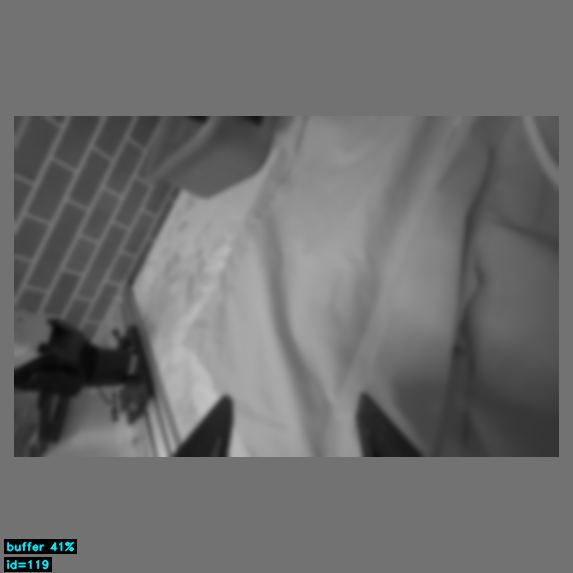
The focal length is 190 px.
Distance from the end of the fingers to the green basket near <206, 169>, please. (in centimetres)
35.1
